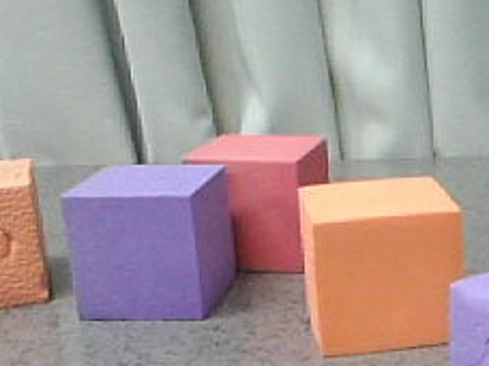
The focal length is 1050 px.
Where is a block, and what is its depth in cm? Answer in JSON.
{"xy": [382, 238], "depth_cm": 42.4}
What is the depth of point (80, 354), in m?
0.452
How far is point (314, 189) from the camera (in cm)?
46.3
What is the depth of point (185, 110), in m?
0.776
